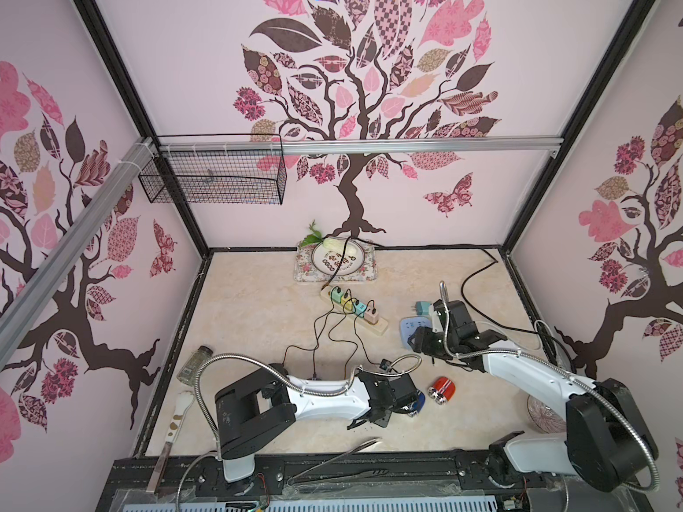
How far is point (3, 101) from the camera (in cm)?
53.1
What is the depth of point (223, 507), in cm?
71.8
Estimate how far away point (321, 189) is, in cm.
108.5
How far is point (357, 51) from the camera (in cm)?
77.6
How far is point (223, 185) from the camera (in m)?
0.951
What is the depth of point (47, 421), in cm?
60.6
